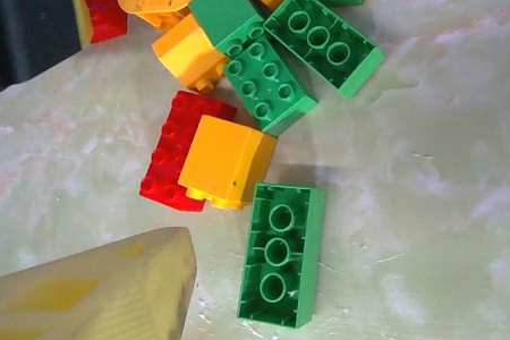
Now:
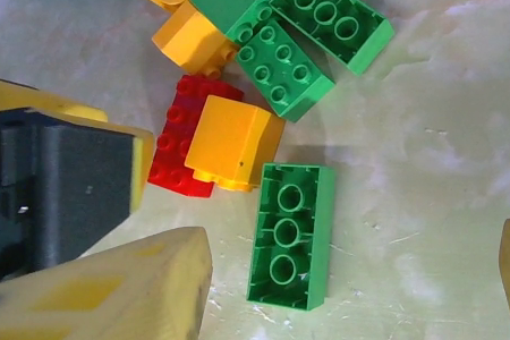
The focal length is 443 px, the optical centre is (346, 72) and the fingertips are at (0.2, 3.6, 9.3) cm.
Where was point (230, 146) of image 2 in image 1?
[223, 166]
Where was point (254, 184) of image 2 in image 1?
[246, 202]
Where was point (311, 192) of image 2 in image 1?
[301, 211]
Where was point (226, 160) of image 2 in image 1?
[219, 179]
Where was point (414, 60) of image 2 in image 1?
[403, 86]
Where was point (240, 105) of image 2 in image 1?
[234, 126]
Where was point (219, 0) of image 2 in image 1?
[214, 15]
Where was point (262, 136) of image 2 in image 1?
[254, 156]
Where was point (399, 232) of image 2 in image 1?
[385, 253]
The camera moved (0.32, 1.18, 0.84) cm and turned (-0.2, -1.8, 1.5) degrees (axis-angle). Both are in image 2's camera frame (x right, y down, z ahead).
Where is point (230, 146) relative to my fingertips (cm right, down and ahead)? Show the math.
In image 1: (223, 166)
Lens distortion: small
With the camera's turn undone = (223, 166) rotated by (0.2, 1.8, -1.5) degrees = (240, 167)
Shift in y = 167 − 146 = 21 px
Pixels from centre = 167 − 72 = 95 px
Depth = (focal length × move down − pixels from centre × move ahead) / shift = (443 × 1.18 − 95 × 0.84) / 21 = (522.74 − 79.8) / 21 = 442.94 / 21 = 21.1 cm
Right of the camera = (x − centre x) × depth / focal length = (230 − 346) × 21.1 / 443 = -5.5 cm
Down from the camera = (y − centre y) × depth / focal length = (146 − 72) × 21.1 / 443 = 3.5 cm
From the fingertips = (right, down, depth) − fingertips = (-5.5, 3.5, 21.1) − (0.2, 3.6, 9.3) = (-5.7, -0.1, 11.8) cm
Between the fingers? no
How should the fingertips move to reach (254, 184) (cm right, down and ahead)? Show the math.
In image 1: (246, 202)
Lens distortion: small
With the camera's turn undone = (246, 202) rotated by (0.2, 1.8, -1.5) degrees = (264, 202)
Shift in y = 202 − 184 = 18 px
Pixels from centre = 202 − 72 = 130 px
Depth = (focal length × move down − pixels from centre × move ahead) / shift = (443 × 1.18 − 130 × 0.84) / 18 = (522.74 − 109.2) / 18 = 413.54 / 18 = 23.0 cm
Right of the camera = (x − centre x) × depth / focal length = (254 − 346) × 23.0 / 443 = -4.8 cm
Down from the camera = (y − centre y) × depth / focal length = (184 − 72) × 23.0 / 443 = 5.8 cm
From the fingertips = (right, down, depth) − fingertips = (-4.8, 5.8, 23.0) − (0.2, 3.6, 9.3) = (-5.0, 2.2, 13.7) cm
Between the fingers? no
